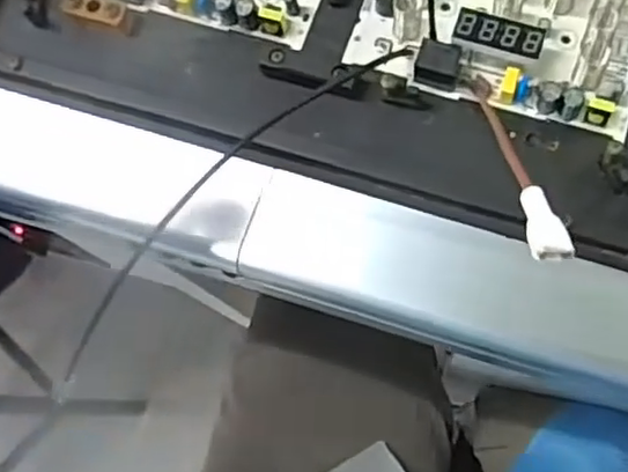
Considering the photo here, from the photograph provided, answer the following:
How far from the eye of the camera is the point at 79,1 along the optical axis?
1.176 feet

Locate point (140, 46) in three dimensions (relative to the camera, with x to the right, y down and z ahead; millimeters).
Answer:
(-80, -91, 362)

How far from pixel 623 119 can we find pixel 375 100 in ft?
0.380

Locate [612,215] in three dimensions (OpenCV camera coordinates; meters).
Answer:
(0.132, -0.009, 0.300)

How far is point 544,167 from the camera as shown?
315 millimetres

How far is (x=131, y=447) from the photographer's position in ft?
3.457

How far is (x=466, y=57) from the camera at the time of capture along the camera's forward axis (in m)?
0.335

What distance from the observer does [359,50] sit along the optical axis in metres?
0.344

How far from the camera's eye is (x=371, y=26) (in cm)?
34.7

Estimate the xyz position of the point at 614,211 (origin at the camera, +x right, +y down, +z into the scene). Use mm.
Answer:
(134, -11, 301)

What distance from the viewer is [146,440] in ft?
3.442

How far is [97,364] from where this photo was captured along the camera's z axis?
105.5 centimetres

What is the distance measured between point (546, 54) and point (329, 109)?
10.6 cm

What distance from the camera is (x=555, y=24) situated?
0.333 meters
